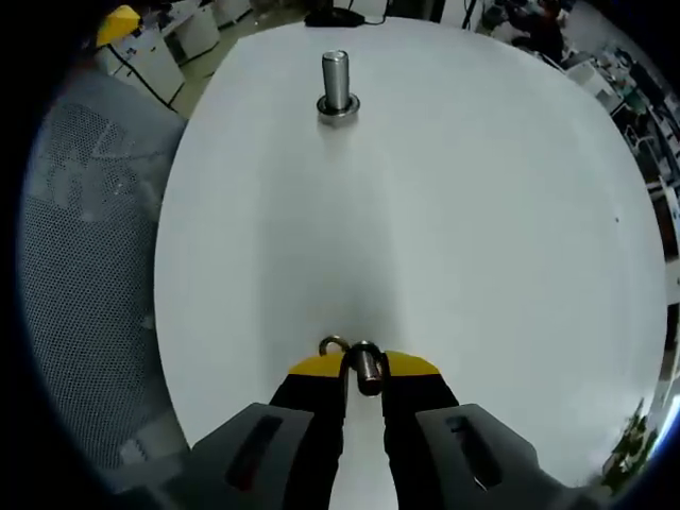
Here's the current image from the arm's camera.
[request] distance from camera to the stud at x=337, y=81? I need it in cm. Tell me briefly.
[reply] Roughly 12.8 cm from the viewpoint.
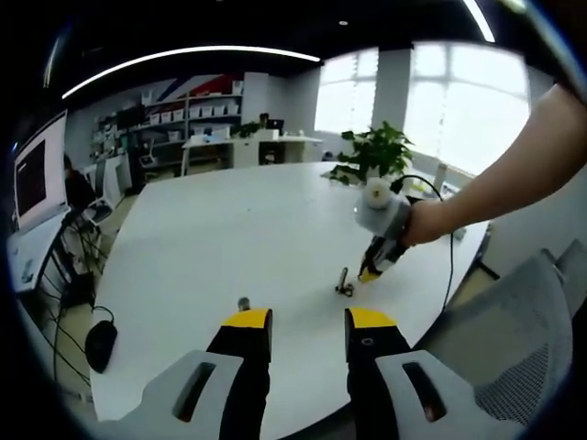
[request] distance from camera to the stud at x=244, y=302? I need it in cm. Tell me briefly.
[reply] Roughly 24.3 cm from the viewpoint.
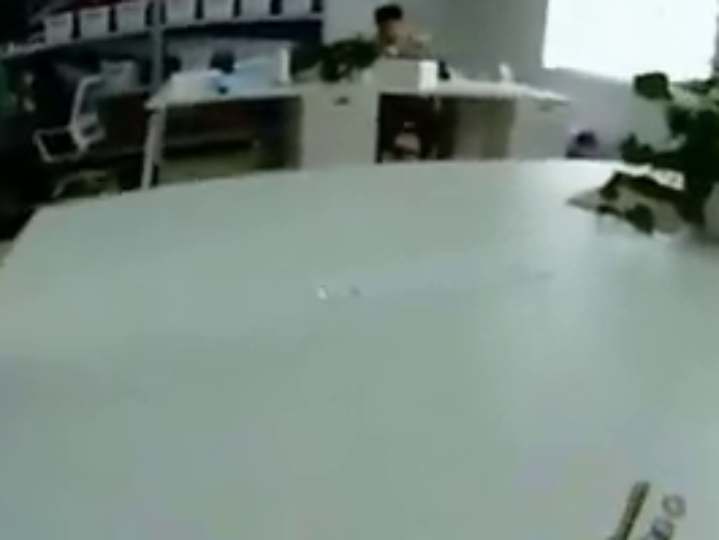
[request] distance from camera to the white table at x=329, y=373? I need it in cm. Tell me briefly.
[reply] Roughly 49.2 cm from the viewpoint.
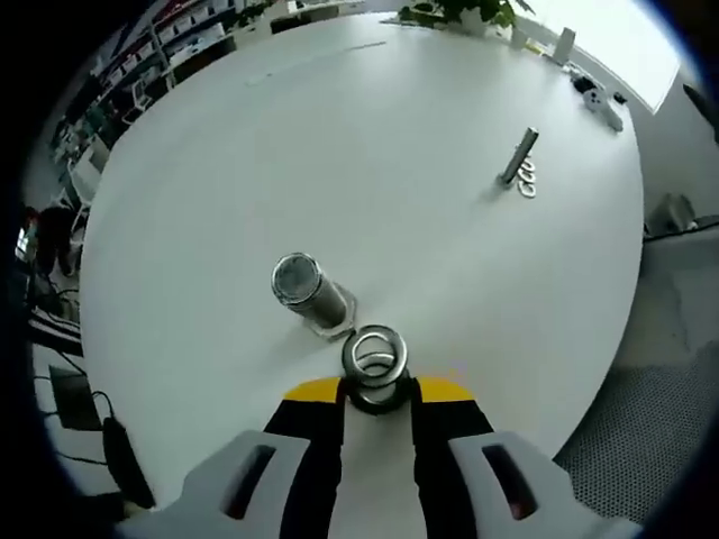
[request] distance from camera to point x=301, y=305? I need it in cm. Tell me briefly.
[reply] Roughly 7.4 cm from the viewpoint.
